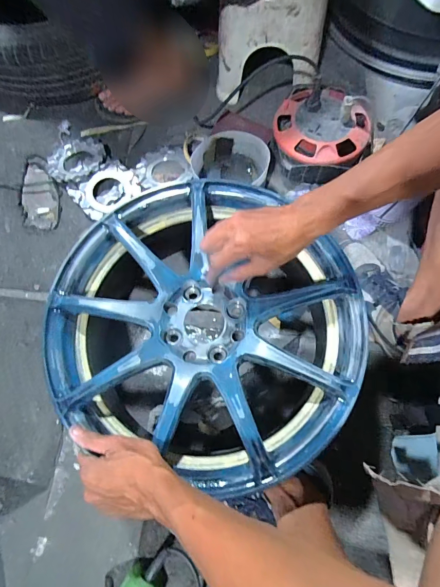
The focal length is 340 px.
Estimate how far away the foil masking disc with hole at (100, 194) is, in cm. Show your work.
Opposite edges: (77, 204), (133, 170)
Actual span ≈ 14.8 cm
Apparent span = √((133 - 77)² + (204 - 170)²) = 66 px
Depth = focal length × actual span / apparent span = 340 × 14.8 / 66 = 76.2 cm
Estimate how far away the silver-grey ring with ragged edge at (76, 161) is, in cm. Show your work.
Opposite edges: (46, 160), (106, 160)
Actual span ≈ 13.8 cm
Apparent span = 106 - 46 = 60 px
Depth = focal length × actual span / apparent span = 340 × 13.8 / 60 = 78.2 cm
